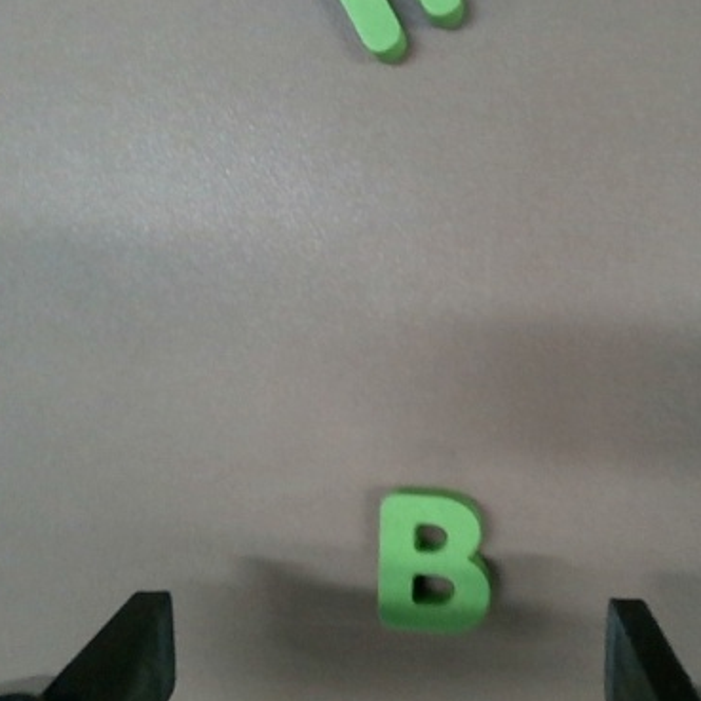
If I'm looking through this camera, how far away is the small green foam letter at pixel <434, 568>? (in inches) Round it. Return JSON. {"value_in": 6}
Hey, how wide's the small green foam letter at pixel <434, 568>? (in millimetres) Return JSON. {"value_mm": 23}
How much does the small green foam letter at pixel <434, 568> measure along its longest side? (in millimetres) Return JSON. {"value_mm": 32}
